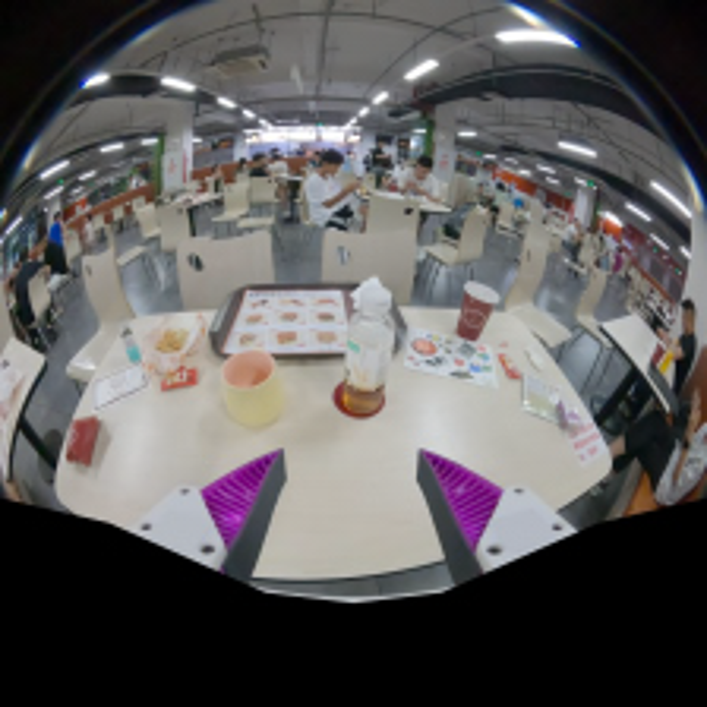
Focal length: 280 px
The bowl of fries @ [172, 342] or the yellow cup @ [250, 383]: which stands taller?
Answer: The yellow cup.
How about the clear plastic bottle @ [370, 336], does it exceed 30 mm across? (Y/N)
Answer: Y.
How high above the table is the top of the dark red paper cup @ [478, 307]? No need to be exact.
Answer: About 120 mm.
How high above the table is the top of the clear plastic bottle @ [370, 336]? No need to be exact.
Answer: About 205 mm.
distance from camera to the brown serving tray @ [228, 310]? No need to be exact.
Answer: About 618 mm.
